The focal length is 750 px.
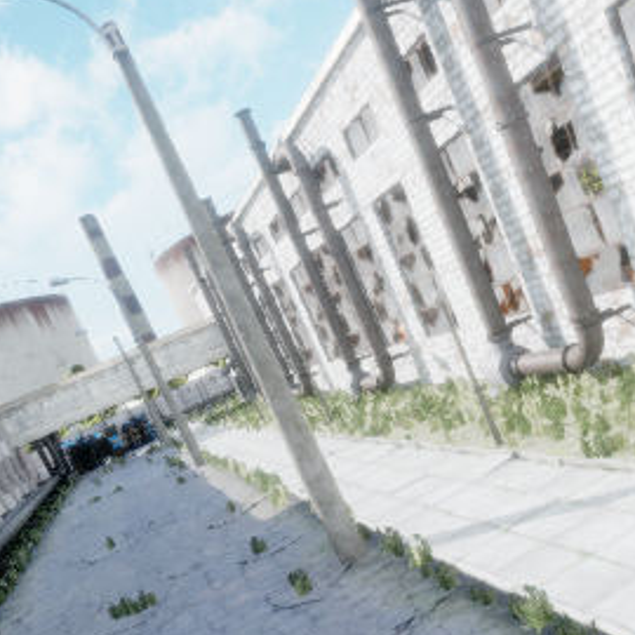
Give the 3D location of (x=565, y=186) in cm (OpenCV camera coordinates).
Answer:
(1506, -747, 4634)

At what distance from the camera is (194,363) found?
65404mm

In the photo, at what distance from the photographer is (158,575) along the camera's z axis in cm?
1731

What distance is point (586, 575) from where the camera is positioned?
8.04m

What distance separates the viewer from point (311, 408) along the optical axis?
115 ft

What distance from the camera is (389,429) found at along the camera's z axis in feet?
72.6

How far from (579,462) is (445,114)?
12.1 meters

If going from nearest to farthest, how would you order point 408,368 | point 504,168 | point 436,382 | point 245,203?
point 504,168 → point 436,382 → point 408,368 → point 245,203

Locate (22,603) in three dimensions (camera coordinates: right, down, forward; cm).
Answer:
(-846, 831, 2124)

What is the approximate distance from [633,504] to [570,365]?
8.46 meters

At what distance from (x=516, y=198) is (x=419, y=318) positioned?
8.91m

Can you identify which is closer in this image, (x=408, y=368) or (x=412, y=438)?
(x=412, y=438)

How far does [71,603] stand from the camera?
1840 cm

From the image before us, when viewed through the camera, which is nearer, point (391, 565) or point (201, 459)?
point (391, 565)

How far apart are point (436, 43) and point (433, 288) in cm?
4811

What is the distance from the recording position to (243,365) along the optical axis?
195ft

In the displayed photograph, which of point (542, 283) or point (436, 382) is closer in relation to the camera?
point (542, 283)

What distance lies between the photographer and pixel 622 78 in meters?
14.9

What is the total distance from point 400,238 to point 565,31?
42.9 feet

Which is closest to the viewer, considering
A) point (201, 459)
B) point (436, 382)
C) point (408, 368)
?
point (436, 382)

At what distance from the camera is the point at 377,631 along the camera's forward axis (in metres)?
8.99

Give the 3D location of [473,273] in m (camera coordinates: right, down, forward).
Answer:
(4.26, -1.03, 20.44)

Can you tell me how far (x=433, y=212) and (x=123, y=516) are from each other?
1717cm
